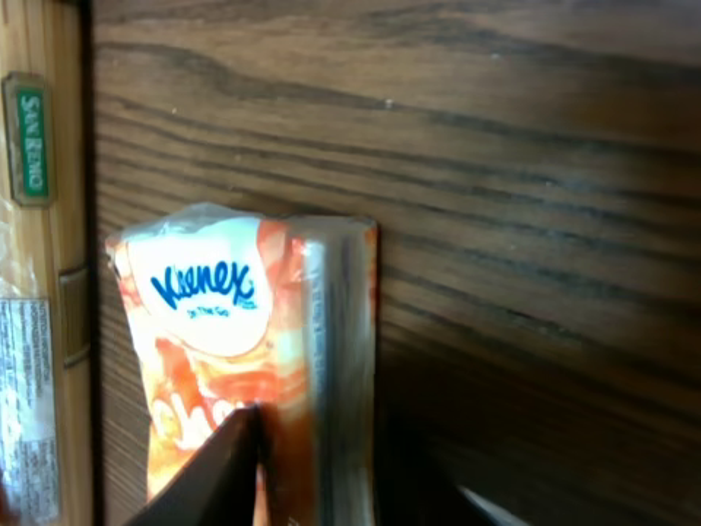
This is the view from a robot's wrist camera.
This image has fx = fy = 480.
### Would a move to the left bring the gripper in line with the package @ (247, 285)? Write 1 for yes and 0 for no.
1

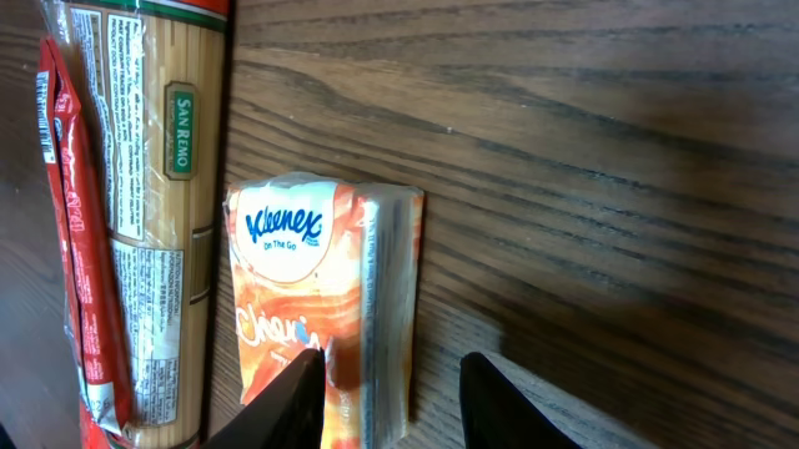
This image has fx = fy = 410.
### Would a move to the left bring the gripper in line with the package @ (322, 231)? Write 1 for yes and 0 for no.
1

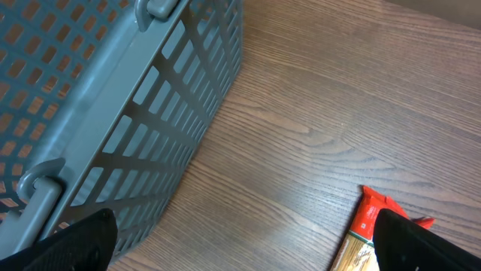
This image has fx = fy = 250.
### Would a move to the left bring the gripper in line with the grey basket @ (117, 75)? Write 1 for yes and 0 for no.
1

